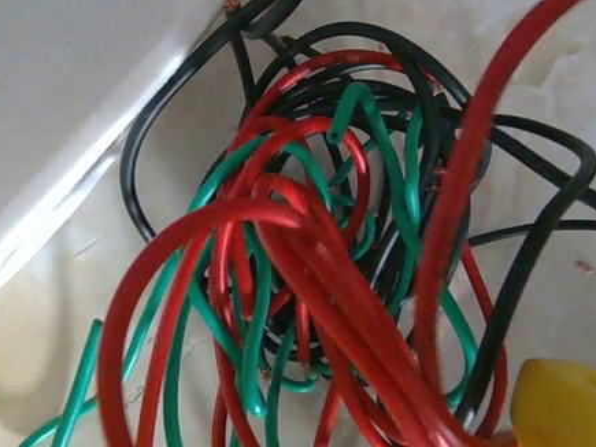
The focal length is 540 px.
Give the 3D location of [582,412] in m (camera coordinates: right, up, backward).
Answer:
(0.041, -0.027, -0.083)

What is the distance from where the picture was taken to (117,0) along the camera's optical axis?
0.167 m

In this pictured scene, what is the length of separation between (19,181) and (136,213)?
36 millimetres

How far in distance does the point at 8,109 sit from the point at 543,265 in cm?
17.6

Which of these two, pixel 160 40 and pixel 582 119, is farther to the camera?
pixel 582 119

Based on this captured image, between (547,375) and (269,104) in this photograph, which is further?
(269,104)

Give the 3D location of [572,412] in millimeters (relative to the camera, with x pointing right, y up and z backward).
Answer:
(40, -28, -86)

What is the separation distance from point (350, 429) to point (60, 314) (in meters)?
0.087

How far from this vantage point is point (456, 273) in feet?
0.582

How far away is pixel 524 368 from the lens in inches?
3.92

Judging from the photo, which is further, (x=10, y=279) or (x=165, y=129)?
(x=165, y=129)

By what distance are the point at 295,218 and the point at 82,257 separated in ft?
0.293

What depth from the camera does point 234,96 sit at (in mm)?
170

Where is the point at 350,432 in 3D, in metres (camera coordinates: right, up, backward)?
(0.014, -0.059, -0.158)

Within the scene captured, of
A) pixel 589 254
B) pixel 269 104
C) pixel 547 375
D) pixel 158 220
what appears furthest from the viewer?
pixel 589 254

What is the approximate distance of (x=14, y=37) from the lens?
15.5 cm

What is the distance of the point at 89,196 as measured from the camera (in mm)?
152

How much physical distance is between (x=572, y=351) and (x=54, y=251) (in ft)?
0.532

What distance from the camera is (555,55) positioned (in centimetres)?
20.8

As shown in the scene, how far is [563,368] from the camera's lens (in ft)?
0.299

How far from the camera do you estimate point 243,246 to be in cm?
11.8

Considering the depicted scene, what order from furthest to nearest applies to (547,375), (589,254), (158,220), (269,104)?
1. (589,254)
2. (158,220)
3. (269,104)
4. (547,375)

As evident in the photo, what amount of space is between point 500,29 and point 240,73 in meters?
0.105
